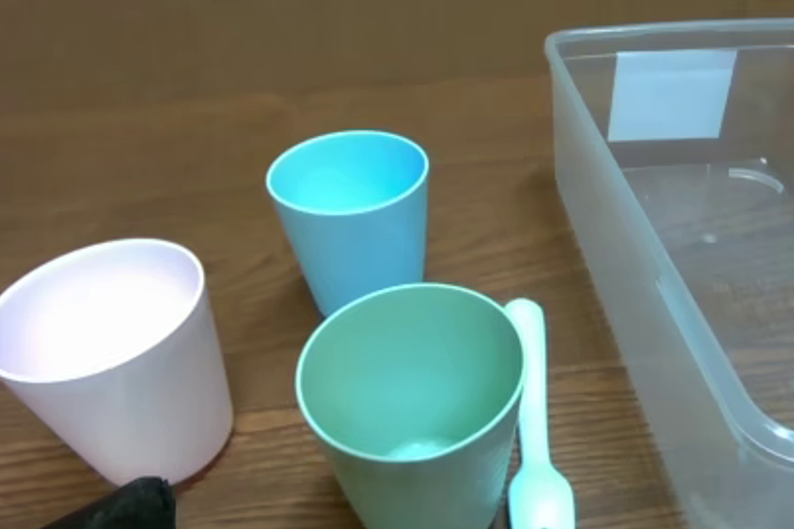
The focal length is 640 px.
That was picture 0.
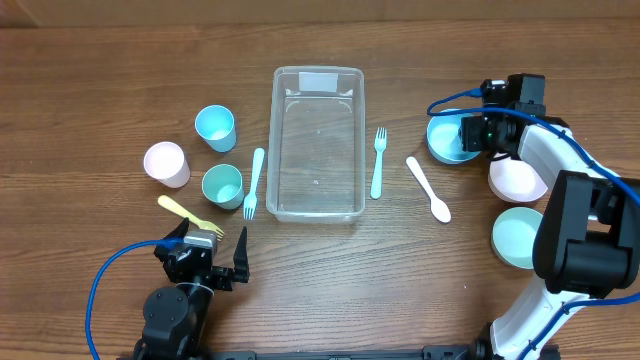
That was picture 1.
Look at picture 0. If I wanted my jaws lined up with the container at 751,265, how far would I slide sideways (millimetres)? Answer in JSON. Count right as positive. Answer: {"right_mm": 152}
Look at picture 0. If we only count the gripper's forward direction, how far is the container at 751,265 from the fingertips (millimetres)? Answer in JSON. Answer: {"value_mm": 275}
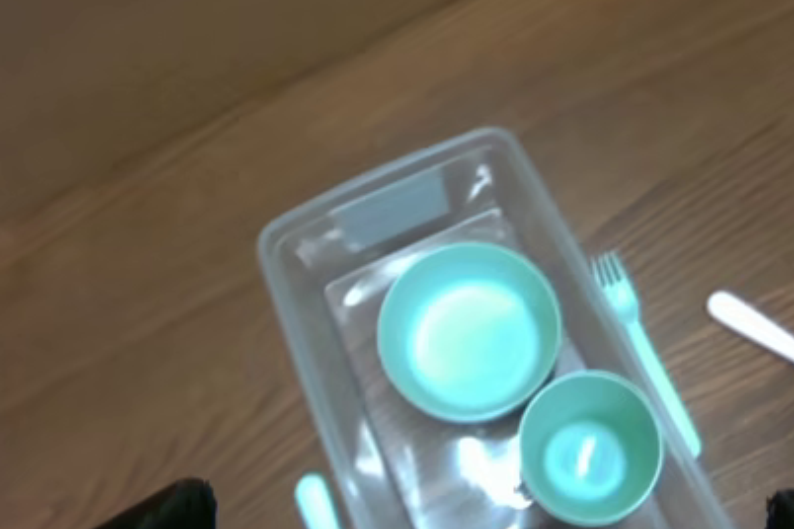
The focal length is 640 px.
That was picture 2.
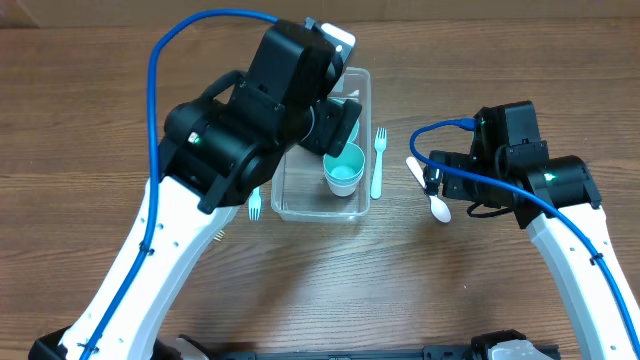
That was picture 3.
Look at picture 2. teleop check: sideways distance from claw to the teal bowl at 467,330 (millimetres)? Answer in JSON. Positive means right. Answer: {"right_mm": -20}
